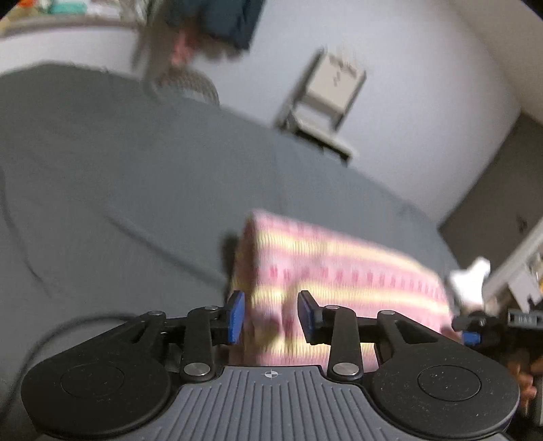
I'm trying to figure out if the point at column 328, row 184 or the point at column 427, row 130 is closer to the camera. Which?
point at column 328, row 184

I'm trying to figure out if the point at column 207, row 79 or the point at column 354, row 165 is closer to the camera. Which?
point at column 207, row 79

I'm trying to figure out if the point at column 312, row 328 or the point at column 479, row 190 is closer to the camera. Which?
point at column 312, row 328

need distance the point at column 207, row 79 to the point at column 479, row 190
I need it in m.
2.82

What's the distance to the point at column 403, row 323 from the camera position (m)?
0.09

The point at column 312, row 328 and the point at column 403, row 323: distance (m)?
0.04

